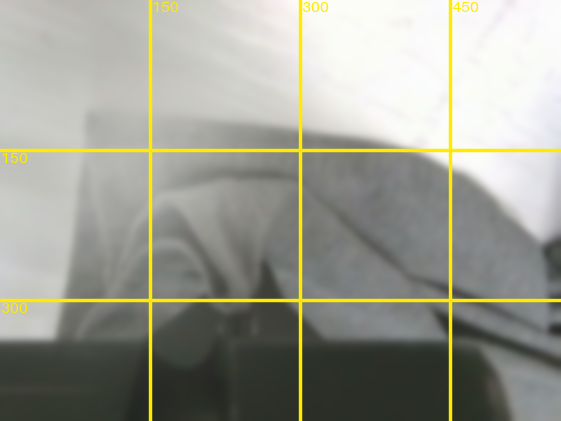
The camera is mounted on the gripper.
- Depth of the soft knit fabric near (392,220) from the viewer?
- 0.134 m.
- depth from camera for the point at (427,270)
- 0.146 m.
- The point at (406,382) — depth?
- 0.032 m.
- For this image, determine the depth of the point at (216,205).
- 0.109 m.
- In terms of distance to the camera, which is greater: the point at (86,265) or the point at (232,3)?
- The point at (86,265).
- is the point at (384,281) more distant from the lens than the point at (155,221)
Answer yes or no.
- Yes.
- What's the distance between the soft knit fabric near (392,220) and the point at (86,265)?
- 0.098 m.
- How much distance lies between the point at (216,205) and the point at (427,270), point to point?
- 0.080 m.
